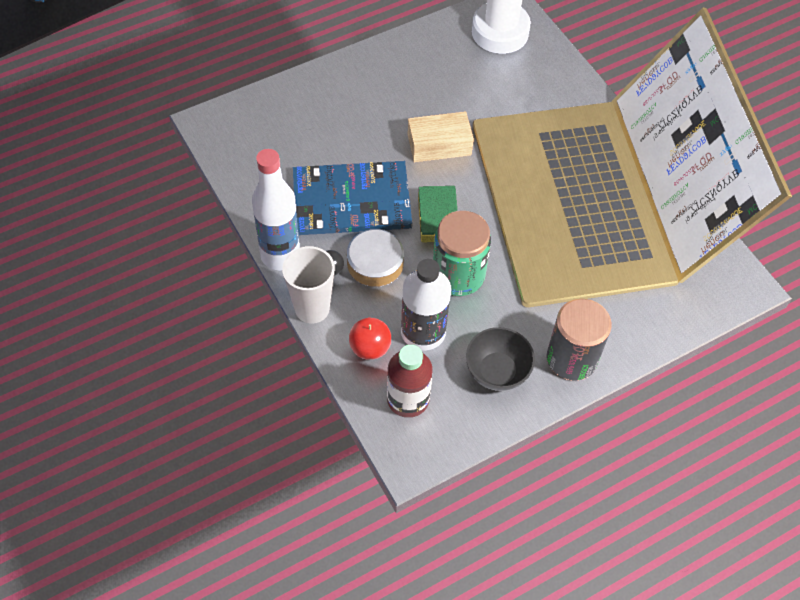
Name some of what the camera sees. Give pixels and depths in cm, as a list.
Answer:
- bottle [409, 382]: 142.9 cm

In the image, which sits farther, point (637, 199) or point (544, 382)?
point (637, 199)

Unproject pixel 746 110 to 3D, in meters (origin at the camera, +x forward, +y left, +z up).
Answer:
(1.549, -0.493, 0.270)

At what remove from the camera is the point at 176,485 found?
2444 millimetres

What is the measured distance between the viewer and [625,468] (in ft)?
8.164

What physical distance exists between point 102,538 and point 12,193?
998 millimetres

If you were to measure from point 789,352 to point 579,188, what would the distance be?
119.9cm

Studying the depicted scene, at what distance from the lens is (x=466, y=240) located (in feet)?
5.002

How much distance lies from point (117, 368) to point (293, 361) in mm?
418

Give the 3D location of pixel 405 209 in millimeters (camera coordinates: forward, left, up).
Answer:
(1676, -8, 139)

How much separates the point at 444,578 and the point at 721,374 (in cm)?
84.3

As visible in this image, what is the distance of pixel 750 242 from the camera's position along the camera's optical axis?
2821mm

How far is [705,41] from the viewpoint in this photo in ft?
5.362

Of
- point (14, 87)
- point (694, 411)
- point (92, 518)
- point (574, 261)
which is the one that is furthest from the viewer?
point (14, 87)

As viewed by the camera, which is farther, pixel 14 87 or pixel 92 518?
pixel 14 87

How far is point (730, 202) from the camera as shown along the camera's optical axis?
1553mm

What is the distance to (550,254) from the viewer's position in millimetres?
1640

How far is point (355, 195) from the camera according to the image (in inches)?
66.46
